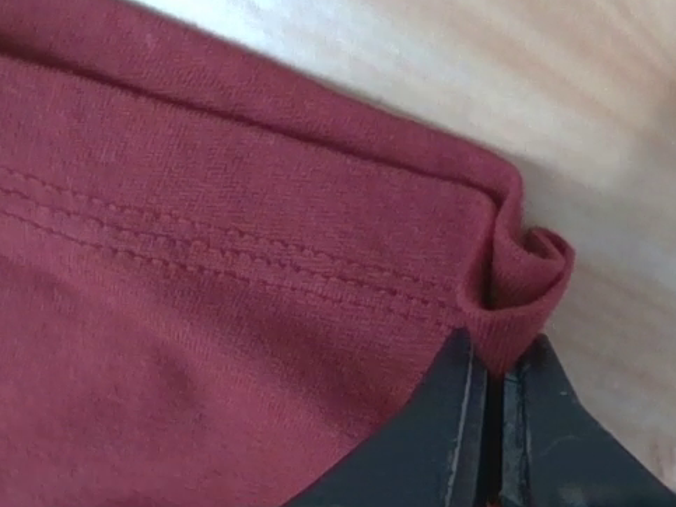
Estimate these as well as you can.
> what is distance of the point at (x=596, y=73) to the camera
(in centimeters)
13.0
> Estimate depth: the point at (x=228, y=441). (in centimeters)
16.5
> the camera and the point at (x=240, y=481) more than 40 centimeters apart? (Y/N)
N.
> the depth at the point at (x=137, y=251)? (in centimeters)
15.4
